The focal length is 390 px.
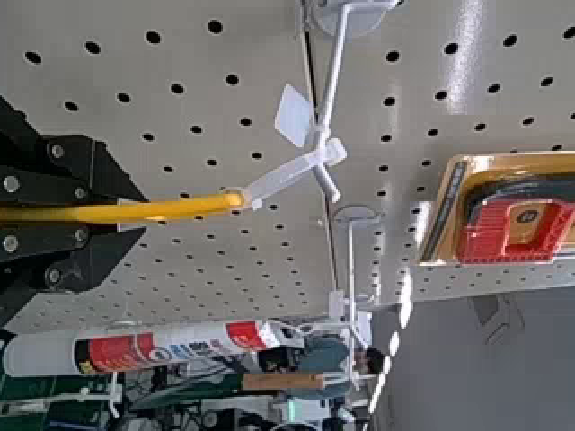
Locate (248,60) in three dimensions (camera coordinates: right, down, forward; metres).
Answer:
(-0.019, -0.077, 0.191)

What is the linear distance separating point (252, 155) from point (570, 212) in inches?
8.54

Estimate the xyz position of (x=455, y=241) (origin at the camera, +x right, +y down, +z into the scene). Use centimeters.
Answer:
(12.7, 2.0, 28.9)

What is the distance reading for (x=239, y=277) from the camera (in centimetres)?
39.4

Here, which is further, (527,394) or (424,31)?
(527,394)

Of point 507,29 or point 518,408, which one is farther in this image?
point 518,408

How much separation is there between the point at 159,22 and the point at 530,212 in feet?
0.86

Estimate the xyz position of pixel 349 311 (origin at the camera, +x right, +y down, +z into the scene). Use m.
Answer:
(0.044, 0.068, 0.273)

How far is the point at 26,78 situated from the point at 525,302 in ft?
10.50

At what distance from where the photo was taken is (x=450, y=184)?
0.24 m

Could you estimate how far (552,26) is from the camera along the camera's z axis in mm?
180

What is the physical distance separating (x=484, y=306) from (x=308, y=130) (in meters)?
3.34

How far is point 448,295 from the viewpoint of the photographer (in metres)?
0.47

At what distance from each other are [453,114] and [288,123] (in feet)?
0.48

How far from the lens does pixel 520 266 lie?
16.00 inches

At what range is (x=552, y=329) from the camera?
98.82 inches

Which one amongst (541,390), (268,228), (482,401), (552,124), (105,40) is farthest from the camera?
(482,401)

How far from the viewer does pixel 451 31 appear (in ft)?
0.60

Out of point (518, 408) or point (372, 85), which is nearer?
point (372, 85)

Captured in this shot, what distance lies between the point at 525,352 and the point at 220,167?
3.09m

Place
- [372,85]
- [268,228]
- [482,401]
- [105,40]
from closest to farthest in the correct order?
[105,40] → [372,85] → [268,228] → [482,401]

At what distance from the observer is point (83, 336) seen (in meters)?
0.28

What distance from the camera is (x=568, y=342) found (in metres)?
2.41
